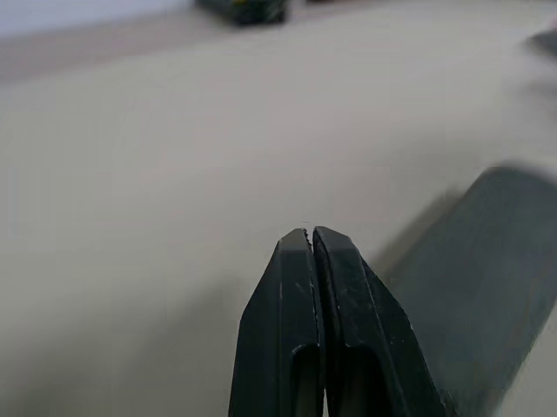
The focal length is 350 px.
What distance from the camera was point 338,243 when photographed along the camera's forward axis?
79 millimetres

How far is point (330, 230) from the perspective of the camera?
0.09 m

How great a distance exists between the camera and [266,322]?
0.206ft

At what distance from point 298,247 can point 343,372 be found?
0.095ft

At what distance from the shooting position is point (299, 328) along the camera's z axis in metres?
0.06

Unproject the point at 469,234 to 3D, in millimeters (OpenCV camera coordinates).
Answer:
(87, 11, 155)

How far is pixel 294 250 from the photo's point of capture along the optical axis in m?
0.08

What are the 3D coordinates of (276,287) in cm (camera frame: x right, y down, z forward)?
(0.0, 1.6, 6.9)

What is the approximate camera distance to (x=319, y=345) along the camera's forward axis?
6.0 cm

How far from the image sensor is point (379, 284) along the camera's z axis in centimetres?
6.9

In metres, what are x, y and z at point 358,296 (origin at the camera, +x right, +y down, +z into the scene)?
(0.015, 0.017, 0.065)

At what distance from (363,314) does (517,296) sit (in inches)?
4.08

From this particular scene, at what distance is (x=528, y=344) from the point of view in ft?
0.39

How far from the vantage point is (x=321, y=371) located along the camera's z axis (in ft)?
0.20
